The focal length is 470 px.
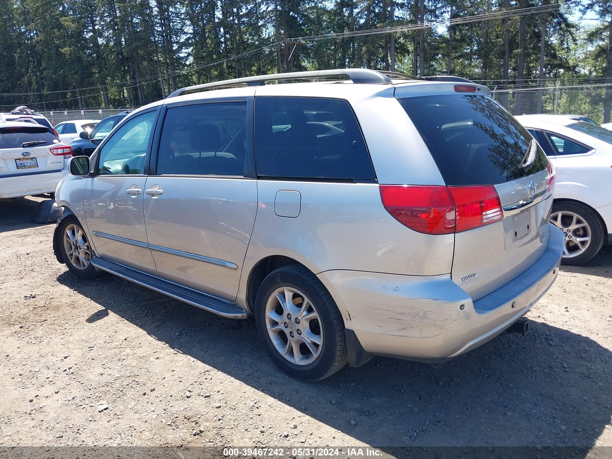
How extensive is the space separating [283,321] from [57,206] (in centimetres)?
357

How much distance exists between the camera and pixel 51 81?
68000 mm

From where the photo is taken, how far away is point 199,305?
362 centimetres

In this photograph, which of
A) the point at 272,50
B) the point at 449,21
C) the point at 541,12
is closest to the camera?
the point at 541,12

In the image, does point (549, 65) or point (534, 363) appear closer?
point (534, 363)

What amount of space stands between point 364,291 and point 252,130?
1463 mm

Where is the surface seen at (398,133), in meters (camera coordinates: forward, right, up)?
(2.64, 0.52, 0.54)

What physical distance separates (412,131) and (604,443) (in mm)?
2002

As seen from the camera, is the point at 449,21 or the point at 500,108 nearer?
the point at 500,108

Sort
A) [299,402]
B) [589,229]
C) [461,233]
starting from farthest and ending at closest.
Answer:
[589,229], [299,402], [461,233]

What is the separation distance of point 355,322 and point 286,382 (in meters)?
0.82

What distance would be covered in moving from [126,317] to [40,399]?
1.25m

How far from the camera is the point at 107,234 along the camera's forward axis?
462 centimetres

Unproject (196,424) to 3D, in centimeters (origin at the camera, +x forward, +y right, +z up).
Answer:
(287, -67, -119)

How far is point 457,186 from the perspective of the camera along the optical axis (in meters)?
2.52

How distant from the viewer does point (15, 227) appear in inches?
335

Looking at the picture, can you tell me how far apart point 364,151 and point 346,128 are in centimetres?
23

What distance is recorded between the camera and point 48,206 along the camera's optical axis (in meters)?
8.90

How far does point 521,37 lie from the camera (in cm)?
3591

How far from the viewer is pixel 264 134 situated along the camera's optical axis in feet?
10.8

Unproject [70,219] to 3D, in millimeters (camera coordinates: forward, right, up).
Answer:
(5234, -2620, 110)

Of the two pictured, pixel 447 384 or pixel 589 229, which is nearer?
pixel 447 384

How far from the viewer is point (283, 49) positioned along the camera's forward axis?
48781 mm
